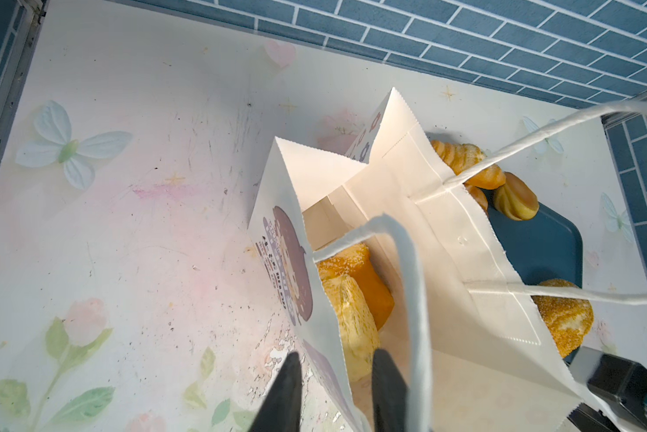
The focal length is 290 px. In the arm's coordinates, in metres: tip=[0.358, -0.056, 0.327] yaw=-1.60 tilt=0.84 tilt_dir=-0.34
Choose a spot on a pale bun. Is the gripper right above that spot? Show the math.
Pale bun: pixel (350, 316)
Going straight down, the gripper lands at: (253, 316)
Error right in the image ≈ 0.065 m
Error up in the image ≈ 0.006 m
Image right, in the arm's axes = (cos(yaw), sin(yaw)) = (cos(-1.60), sin(-1.60)) = (-0.029, -1.000)
Image up, in the arm's axes = (-sin(yaw), cos(yaw)) = (1.000, -0.029)
Move = error right × image right + error up × image up = 0.065 × (-0.029, -1.000) + 0.006 × (1.000, -0.029) = (0.004, -0.065) m
Target = tip + move = (0.358, -0.056) + (0.004, -0.065) = (0.362, -0.121) m
Distance to move = √(0.004² + (-0.065)²) = 0.065 m
Lined up (within 0.02 m)? 0.065 ≥ 0.02, so no
